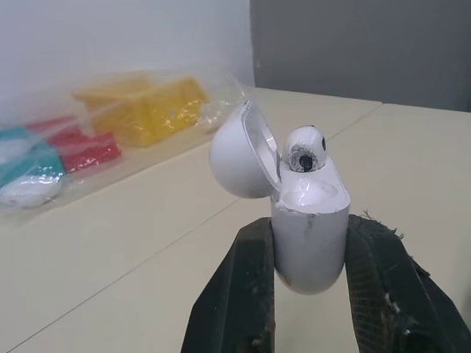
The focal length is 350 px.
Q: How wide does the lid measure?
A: 0.018 meters
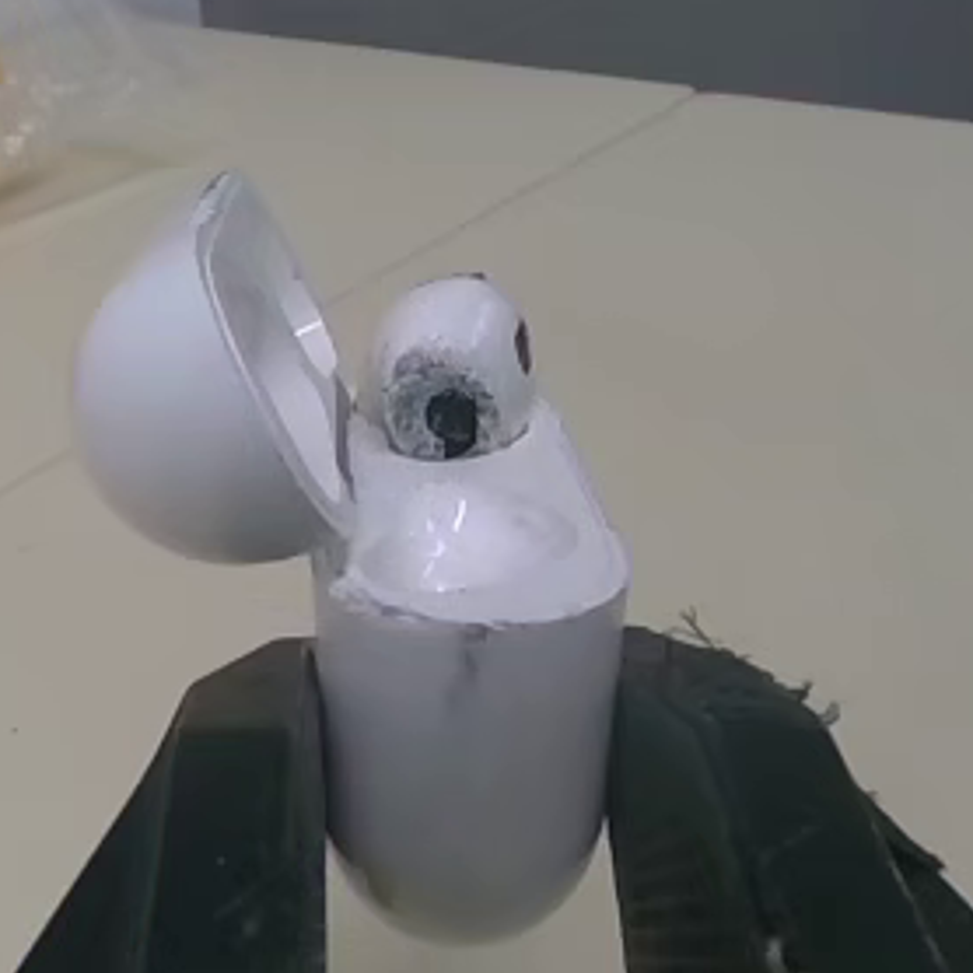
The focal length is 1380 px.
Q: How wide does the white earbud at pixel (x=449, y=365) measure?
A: 0.010 meters
